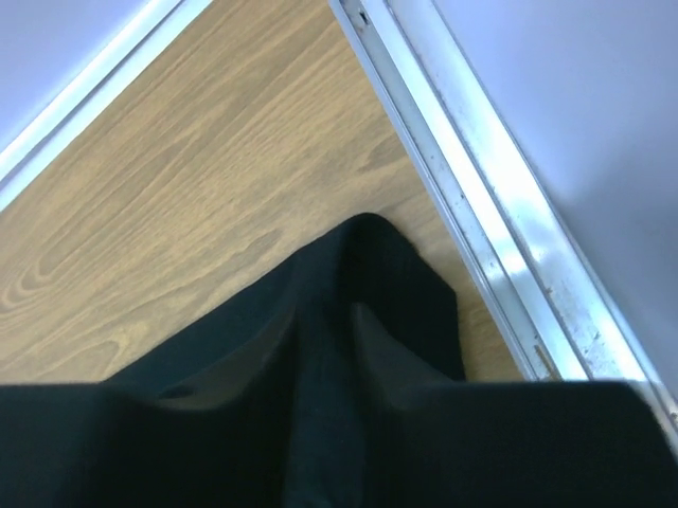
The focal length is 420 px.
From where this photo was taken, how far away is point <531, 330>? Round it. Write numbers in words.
Eighteen centimetres
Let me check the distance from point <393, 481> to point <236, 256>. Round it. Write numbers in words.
Seventeen centimetres
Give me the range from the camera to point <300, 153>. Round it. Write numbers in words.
Twenty centimetres
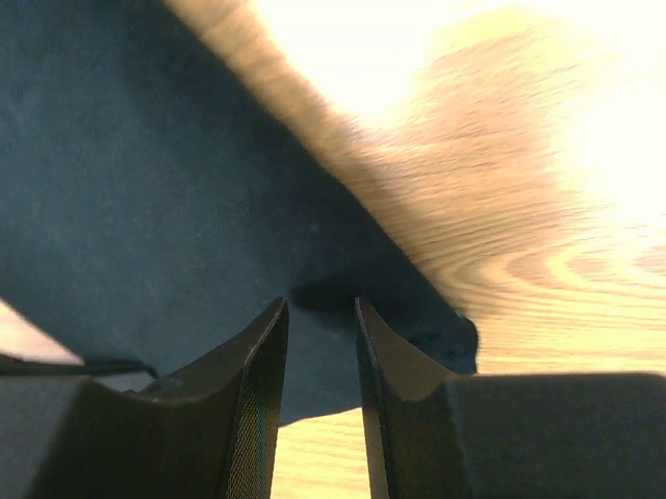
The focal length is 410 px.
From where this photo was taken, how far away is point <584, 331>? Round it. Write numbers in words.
Sixteen centimetres
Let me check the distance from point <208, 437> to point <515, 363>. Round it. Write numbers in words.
Sixteen centimetres
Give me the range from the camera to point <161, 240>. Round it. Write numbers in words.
Twenty-one centimetres
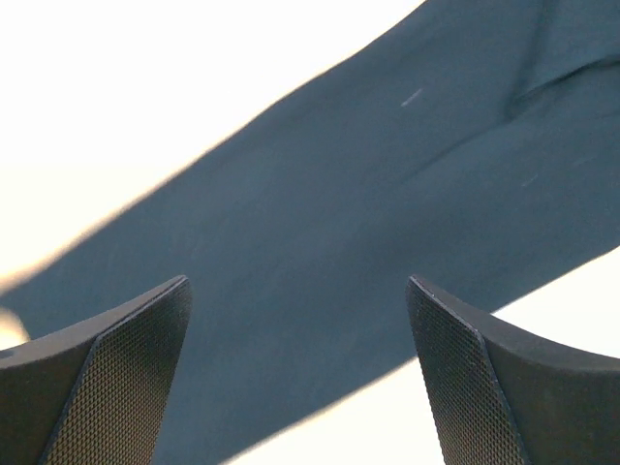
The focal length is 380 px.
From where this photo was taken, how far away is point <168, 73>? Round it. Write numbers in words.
Thirty-two centimetres
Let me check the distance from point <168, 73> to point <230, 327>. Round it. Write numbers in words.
Twenty-two centimetres
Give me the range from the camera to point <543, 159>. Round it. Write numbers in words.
Twenty-eight centimetres
